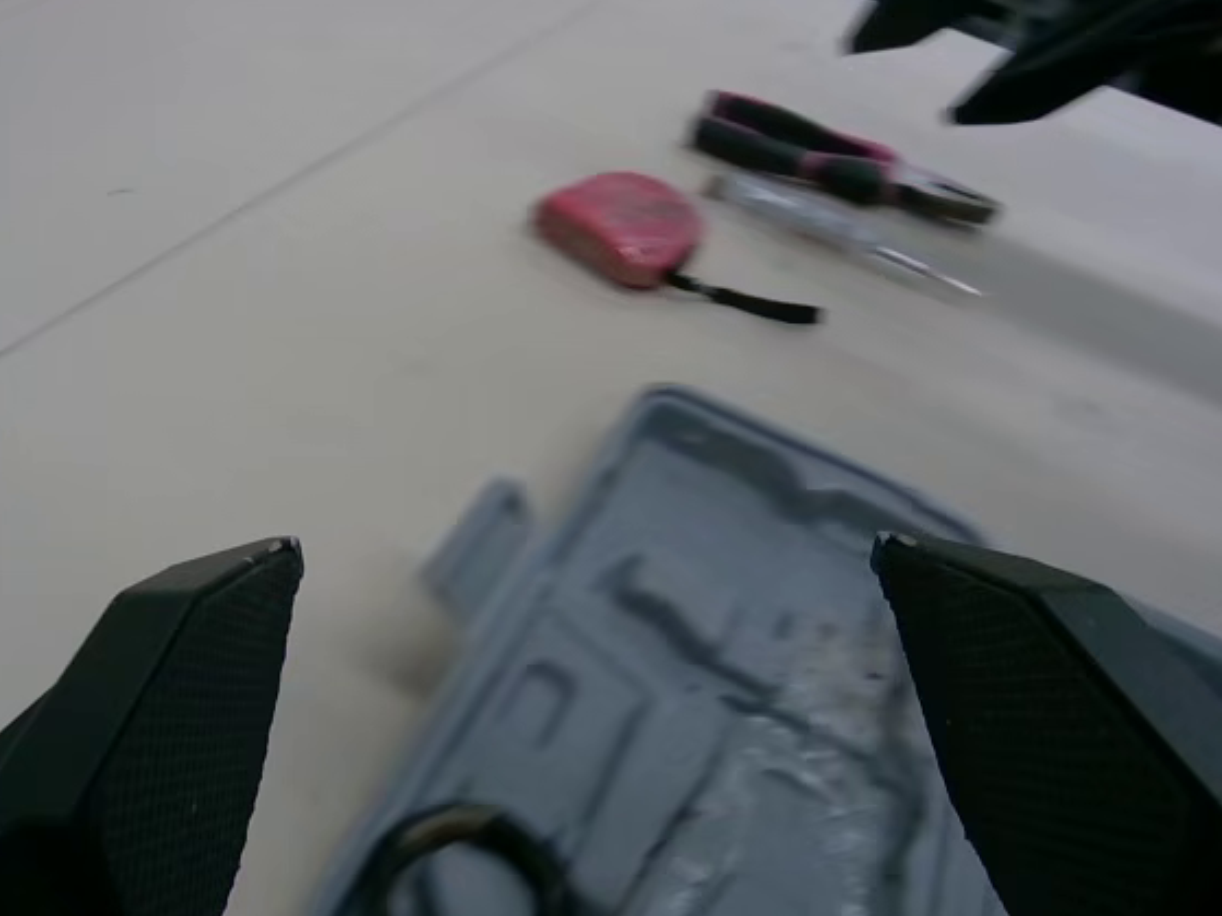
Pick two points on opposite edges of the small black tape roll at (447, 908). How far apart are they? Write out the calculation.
True size ≈ 4.4 cm
Opposite edges: (361, 908), (571, 908)
Size in the image = 571 - 361 = 210 px
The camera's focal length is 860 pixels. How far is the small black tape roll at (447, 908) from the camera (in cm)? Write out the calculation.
Depth = focal length * true size / size in the image = 860 * 4.4 / 210 = 18.0 cm
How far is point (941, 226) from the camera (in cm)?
41.7
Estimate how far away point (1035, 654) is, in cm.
7.2
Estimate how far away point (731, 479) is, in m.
0.27
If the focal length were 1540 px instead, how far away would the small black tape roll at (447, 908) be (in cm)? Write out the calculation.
Depth = focal length * true size / size in the image = 1540 * 4.4 / 210 = 32.3 cm
